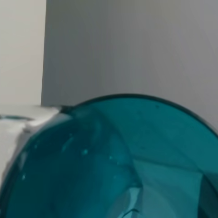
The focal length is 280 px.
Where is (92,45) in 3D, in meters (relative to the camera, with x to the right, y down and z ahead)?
(-0.025, -0.100, 0.439)

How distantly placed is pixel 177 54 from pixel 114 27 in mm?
105

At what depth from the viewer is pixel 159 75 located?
40.7cm

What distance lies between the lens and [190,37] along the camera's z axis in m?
0.38

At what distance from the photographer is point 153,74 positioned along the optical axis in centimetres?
41.0

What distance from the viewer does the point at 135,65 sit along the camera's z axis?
0.42 meters

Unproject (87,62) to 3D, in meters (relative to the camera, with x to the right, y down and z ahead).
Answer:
(-0.035, -0.075, 0.446)

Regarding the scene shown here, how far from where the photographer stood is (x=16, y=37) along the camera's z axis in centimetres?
29.2

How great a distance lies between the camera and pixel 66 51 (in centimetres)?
45.7

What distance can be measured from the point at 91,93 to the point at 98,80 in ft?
0.08

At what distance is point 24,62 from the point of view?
313 millimetres

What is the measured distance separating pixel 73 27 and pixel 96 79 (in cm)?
9.1

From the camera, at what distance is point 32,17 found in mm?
315

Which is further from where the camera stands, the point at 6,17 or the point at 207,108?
the point at 207,108

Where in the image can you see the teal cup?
[121,158]

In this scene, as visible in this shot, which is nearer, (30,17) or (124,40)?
(30,17)

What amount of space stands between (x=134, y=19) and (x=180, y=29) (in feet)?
0.23
